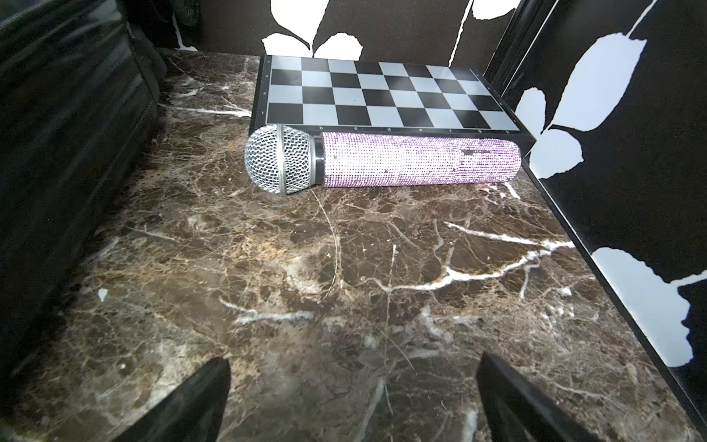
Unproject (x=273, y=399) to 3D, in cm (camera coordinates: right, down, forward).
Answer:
(-4.1, 8.7, 13.2)

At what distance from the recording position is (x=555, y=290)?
7.63 inches

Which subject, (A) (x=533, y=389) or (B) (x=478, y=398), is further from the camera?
(B) (x=478, y=398)

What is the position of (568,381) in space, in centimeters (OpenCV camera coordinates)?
(13.9, 9.2, 15.7)

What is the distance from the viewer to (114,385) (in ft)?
0.417

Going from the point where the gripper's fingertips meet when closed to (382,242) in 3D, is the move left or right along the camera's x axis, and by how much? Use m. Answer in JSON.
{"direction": "right", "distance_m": 0.026}

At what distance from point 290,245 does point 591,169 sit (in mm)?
343

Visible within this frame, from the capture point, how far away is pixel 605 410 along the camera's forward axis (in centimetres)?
15.0

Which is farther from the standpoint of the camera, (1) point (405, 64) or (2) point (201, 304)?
(1) point (405, 64)

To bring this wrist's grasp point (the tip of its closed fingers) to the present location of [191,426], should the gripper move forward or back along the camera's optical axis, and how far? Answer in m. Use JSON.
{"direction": "back", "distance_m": 0.020}

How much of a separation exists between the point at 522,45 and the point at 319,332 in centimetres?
43.8

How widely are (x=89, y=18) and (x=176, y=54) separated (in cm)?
19.7

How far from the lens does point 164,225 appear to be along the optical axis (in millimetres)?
182

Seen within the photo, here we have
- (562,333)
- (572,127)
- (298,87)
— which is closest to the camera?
(562,333)

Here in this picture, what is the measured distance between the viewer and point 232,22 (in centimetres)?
31.8

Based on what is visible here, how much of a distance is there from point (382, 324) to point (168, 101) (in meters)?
0.300

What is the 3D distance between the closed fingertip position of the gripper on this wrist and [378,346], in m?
0.064

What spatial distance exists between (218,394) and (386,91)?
11.25 inches

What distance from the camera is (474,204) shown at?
236mm

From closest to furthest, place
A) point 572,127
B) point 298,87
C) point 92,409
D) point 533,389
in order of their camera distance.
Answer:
point 533,389 < point 92,409 < point 298,87 < point 572,127

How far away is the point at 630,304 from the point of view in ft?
0.787

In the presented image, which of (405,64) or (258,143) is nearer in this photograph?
(258,143)

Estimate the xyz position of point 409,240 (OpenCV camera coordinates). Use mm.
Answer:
(48, 12, 202)

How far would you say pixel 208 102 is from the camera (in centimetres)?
27.1

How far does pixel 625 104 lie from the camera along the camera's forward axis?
9.95 inches

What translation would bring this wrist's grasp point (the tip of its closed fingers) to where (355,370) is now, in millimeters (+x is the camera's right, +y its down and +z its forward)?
(2, 29, 50)

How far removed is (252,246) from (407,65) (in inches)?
11.39
